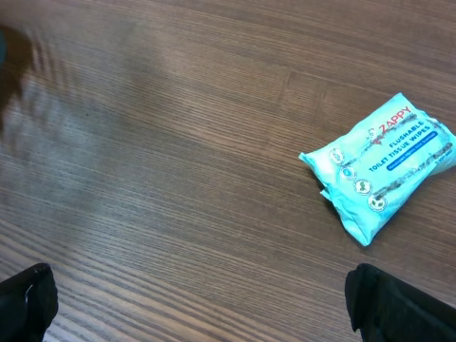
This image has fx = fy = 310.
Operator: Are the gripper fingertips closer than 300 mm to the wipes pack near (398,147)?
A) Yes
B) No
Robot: A) Yes
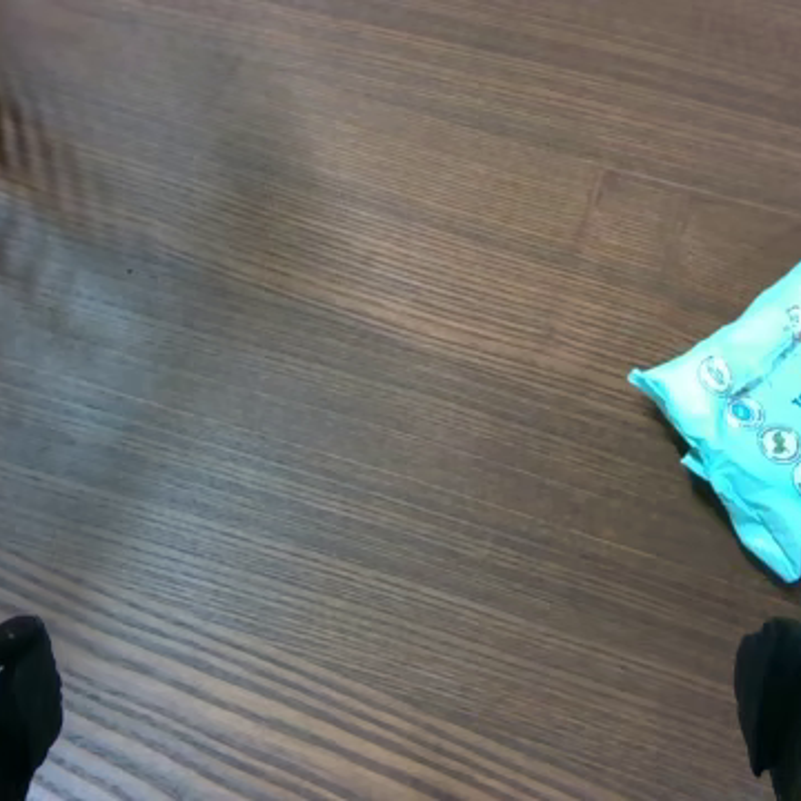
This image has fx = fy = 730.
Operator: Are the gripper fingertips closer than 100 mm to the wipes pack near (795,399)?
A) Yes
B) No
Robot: B) No
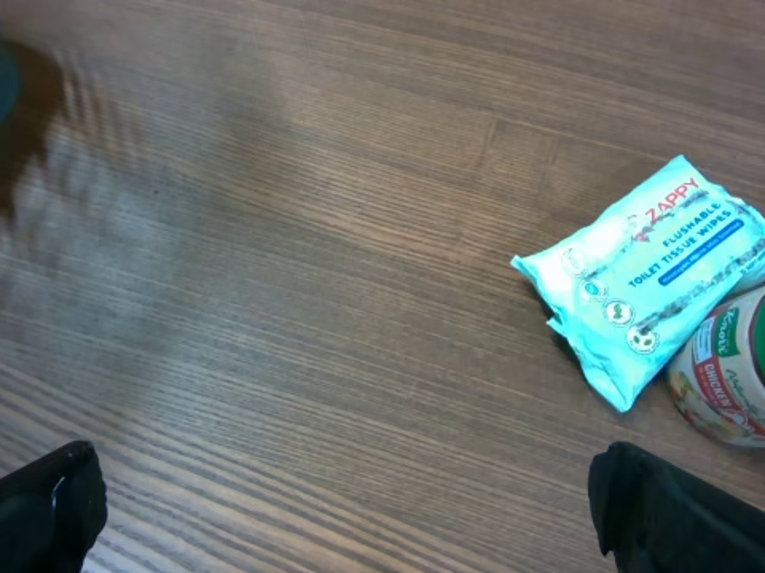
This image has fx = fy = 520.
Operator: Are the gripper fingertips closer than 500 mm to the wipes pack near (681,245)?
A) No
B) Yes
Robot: B) Yes
